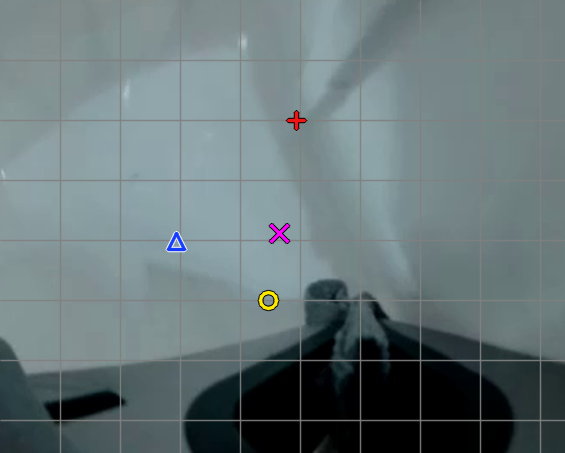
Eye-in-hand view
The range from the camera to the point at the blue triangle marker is 151 millimeters.
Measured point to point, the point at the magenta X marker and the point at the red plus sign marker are 66 millimeters apart.
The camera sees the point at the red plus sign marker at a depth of 137 millimeters.
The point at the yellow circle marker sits 164 millimeters from the camera.
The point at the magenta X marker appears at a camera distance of 155 millimeters.
